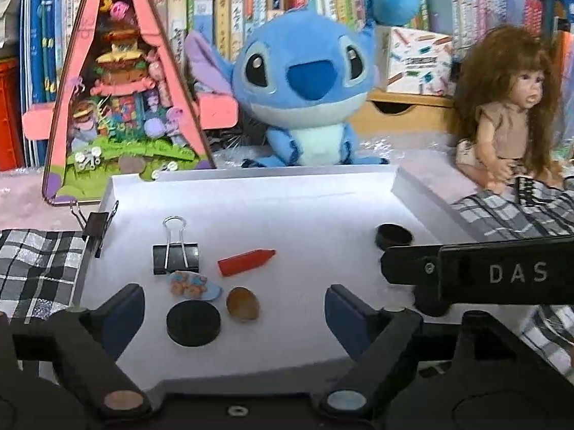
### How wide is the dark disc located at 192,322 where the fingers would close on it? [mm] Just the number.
32

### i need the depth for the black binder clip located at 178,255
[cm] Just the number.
26.8

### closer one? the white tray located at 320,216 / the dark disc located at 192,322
dark disc

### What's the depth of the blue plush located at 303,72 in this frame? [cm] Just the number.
33.5

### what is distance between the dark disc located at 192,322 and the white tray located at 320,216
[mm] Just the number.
168

